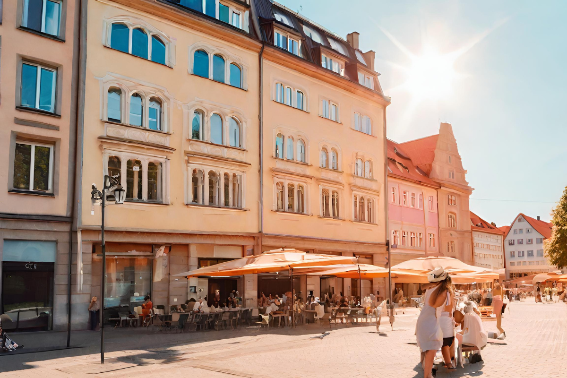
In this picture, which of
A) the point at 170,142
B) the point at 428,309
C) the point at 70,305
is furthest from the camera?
the point at 170,142

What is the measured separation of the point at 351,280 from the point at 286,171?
404 inches

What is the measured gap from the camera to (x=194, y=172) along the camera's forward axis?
89.2ft

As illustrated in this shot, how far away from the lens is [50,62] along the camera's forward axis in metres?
22.6

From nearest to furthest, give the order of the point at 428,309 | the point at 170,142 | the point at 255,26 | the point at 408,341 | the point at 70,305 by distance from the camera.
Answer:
the point at 428,309 → the point at 408,341 → the point at 70,305 → the point at 170,142 → the point at 255,26

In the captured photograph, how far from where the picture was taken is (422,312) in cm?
1041

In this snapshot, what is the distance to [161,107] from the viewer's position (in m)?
26.3

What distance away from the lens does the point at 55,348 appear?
53.6 ft

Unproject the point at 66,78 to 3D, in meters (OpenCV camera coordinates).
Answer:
(-8.64, -4.40, 23.11)

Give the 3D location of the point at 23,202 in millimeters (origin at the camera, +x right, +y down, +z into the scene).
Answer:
(-9632, 499, 21469)

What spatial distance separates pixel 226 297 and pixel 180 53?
11937 millimetres

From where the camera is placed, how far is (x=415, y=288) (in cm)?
4684

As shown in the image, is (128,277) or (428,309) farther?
(128,277)

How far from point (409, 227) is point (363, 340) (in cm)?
2992

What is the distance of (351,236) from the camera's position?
36750 millimetres

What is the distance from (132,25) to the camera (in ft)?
83.2

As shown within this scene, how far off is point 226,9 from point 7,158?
1381 centimetres

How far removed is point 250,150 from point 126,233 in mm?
8457

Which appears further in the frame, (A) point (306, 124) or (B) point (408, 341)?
(A) point (306, 124)

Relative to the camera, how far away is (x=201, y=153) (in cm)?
2717

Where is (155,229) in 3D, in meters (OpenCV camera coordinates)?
(-5.53, 1.77, 25.06)

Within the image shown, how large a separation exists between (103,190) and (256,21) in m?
19.6

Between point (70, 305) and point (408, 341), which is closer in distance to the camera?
point (408, 341)
